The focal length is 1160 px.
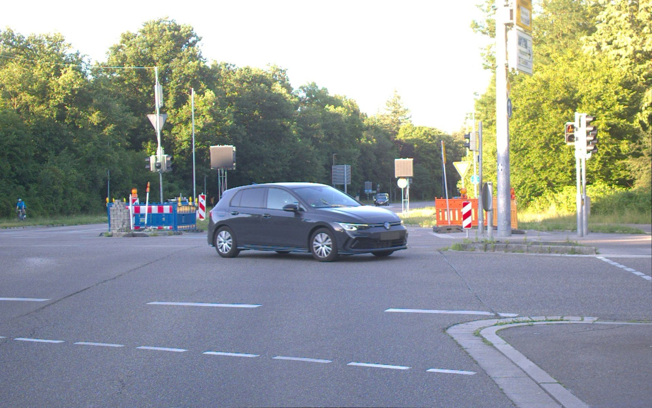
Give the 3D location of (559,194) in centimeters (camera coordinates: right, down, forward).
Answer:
(1207, -28, 5962)

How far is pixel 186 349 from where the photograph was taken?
10.5 m

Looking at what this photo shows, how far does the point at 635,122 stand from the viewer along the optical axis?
6010cm

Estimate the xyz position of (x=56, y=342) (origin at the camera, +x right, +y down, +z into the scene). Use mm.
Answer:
(-2562, 1358, 11157)

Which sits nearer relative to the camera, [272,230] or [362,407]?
[362,407]

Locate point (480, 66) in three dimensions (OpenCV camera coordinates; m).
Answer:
(10.43, -8.86, 77.71)

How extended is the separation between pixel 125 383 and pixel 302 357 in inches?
71.7

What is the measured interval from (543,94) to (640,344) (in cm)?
5107

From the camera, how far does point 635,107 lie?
199ft

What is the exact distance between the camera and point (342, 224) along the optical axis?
21053mm

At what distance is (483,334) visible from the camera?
1160 centimetres

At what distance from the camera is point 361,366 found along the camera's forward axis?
9472 millimetres

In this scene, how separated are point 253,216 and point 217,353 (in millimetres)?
12132

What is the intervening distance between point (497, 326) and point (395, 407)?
177 inches

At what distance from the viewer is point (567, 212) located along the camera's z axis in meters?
53.2

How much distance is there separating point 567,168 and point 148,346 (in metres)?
50.8

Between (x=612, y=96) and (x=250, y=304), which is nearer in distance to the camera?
(x=250, y=304)

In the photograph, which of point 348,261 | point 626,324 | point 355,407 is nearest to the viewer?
point 355,407

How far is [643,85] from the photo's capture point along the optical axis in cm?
6228

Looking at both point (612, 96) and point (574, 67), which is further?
point (574, 67)

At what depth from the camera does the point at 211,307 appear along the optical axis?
1400 centimetres

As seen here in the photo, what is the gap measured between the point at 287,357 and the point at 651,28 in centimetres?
5878

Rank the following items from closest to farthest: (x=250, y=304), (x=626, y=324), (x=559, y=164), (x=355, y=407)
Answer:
(x=355, y=407) → (x=626, y=324) → (x=250, y=304) → (x=559, y=164)
